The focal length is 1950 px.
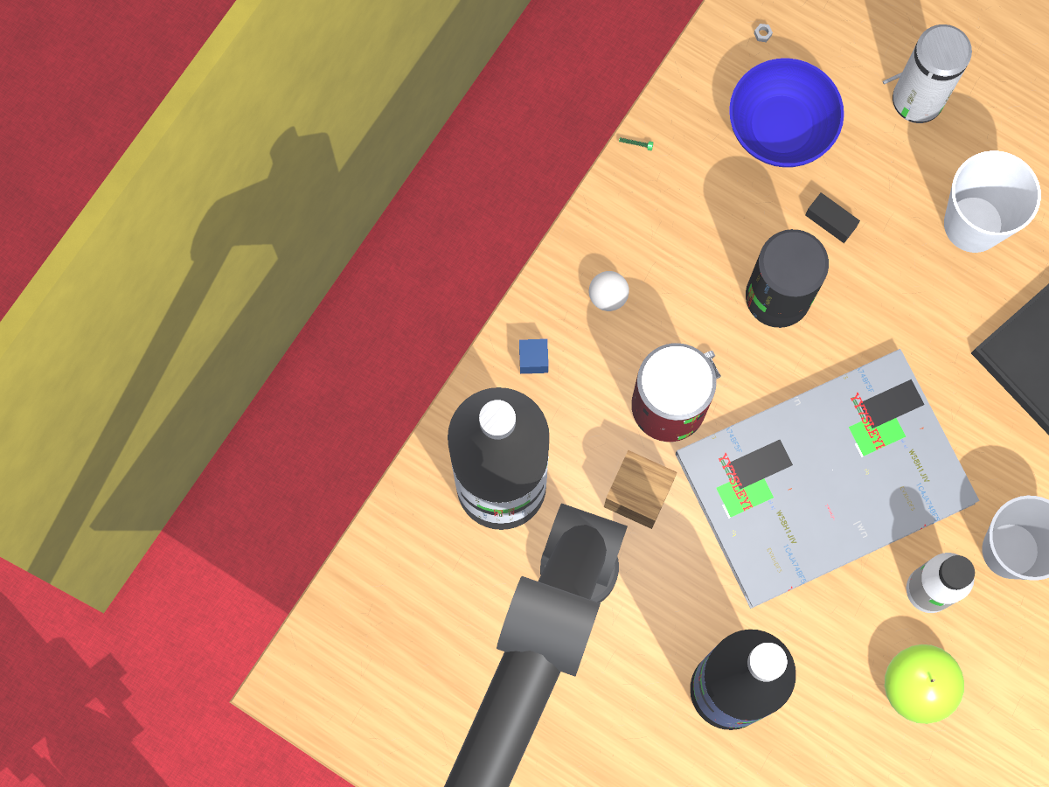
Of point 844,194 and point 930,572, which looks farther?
point 844,194

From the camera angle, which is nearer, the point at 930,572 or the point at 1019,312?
the point at 930,572

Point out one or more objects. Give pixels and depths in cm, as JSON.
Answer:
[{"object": "can", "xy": [932, 73], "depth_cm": 186.3}, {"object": "bowl", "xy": [786, 112], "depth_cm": 198.7}]

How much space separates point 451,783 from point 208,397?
105.7cm

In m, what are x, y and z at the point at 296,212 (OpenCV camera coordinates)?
(-0.268, -0.213, 2.289)

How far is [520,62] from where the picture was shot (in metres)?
2.71

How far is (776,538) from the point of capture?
1.87 metres

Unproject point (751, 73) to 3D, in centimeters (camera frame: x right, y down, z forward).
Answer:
(22.9, -32.3, 196.1)

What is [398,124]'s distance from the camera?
247.2 cm

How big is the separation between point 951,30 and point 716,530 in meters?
0.53

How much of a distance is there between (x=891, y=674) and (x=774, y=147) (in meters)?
0.55

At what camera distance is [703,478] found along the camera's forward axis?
74.27 inches

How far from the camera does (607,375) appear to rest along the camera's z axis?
192.9cm

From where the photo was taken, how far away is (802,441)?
1.90 m

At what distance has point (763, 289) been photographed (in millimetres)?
1851

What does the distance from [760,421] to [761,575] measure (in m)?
0.15

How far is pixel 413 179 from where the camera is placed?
8.755 ft
